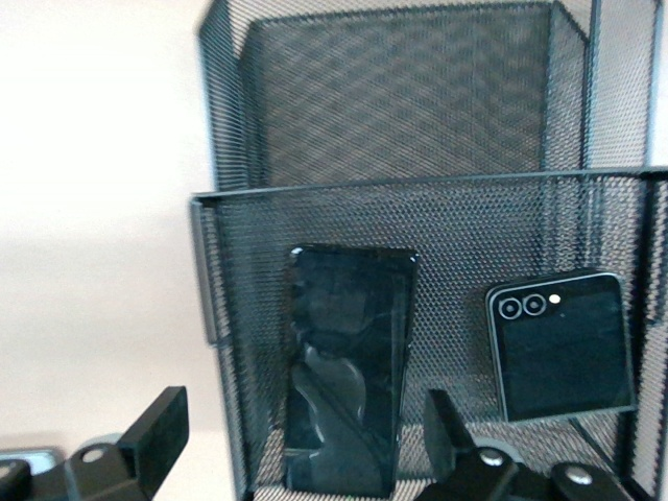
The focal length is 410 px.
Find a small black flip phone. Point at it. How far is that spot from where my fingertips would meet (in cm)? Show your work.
Where the fingertips would meet: pixel (309, 399), depth ≈ 16.4 cm
Small black flip phone: pixel (563, 344), depth ≈ 22.3 cm
Ahead = object depth - fingertip depth = 22.3 - 16.4 = 5.9 cm
Right of the fingertips ≈ 13.7 cm
Down from the fingertips ≈ -0.8 cm
Distance = √(ahead² + right² + down²) = √(5.9² + 13.7² + (-0.8)²) = 14.9 cm
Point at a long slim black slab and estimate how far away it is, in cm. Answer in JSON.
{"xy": [349, 365], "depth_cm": 23.0}
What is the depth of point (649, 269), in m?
0.22
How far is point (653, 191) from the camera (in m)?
0.21
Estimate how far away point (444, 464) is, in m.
0.12
